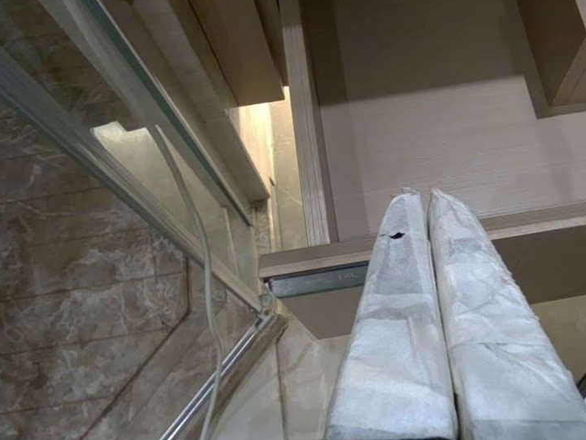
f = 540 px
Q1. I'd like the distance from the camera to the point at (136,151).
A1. roughly 39.3 centimetres

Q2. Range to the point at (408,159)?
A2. roughly 52.2 centimetres

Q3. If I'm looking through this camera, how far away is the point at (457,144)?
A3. roughly 52.0 centimetres

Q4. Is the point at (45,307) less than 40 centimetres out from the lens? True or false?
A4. false

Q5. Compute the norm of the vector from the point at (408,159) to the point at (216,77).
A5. roughly 21.0 centimetres

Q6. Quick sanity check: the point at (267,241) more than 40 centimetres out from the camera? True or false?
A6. true

